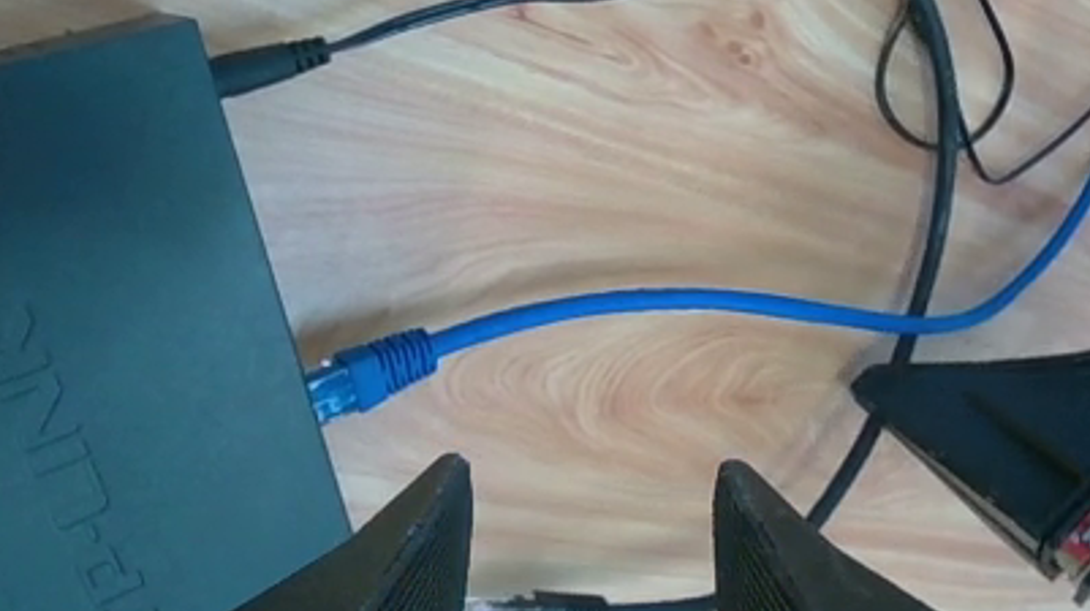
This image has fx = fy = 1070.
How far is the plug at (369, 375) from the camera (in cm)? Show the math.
Real size ≈ 3.0 cm
Edge pixels: (310, 395), (434, 354)
Size in pixels = sqrt((434 - 310)^2 + (395 - 354)^2) = 131 px
Distance from the camera = focal length * real size / size in pixels = 1070 * 3.0 / 131 = 24.5 cm
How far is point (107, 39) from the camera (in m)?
0.184
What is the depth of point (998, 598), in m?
0.473
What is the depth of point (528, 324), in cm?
26.7
